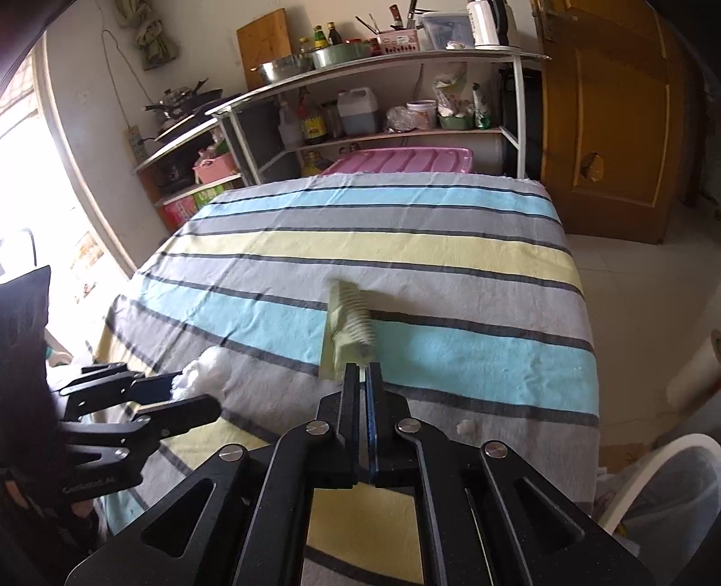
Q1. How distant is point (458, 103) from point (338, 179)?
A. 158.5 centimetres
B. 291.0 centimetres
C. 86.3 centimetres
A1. C. 86.3 centimetres

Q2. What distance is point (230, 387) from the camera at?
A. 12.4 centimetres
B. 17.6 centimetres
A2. B. 17.6 centimetres

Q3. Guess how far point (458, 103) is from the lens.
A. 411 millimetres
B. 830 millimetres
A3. B. 830 millimetres

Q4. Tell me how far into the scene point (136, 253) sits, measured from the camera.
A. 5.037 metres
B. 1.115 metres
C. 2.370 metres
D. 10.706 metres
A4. B. 1.115 metres

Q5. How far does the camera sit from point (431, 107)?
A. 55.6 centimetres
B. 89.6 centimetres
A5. B. 89.6 centimetres

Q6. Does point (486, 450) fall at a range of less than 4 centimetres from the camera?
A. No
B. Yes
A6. A. No

